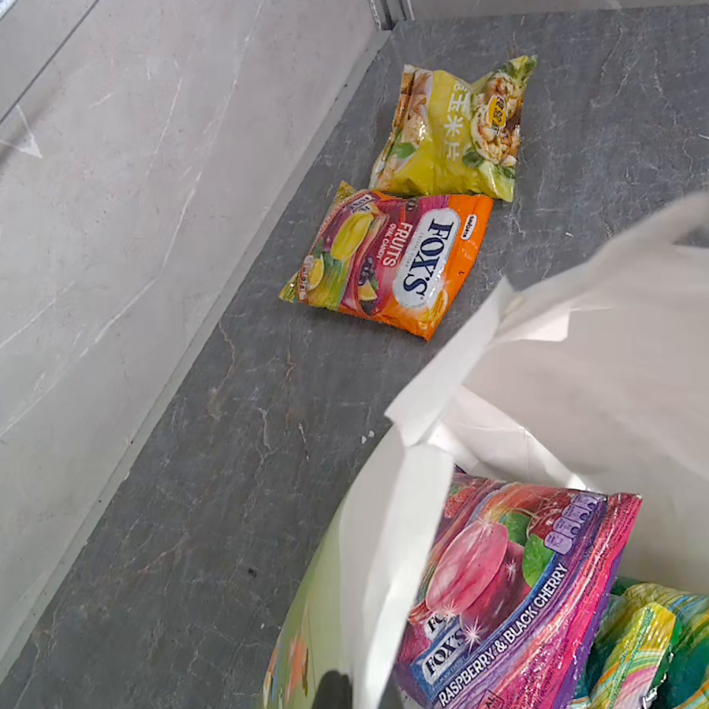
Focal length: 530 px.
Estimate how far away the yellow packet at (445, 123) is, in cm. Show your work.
True size ≈ 11.7 cm
Edge pixels: (394, 114), (520, 136)
Apparent size = sqrt((520 - 394)^2 + (136 - 114)^2) = 128 px
Distance = focal length * true size / apparent size = 530 * 11.7 / 128 = 48.4 cm
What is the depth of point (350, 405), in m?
0.443
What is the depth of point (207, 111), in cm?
50.9
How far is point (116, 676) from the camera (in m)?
0.415
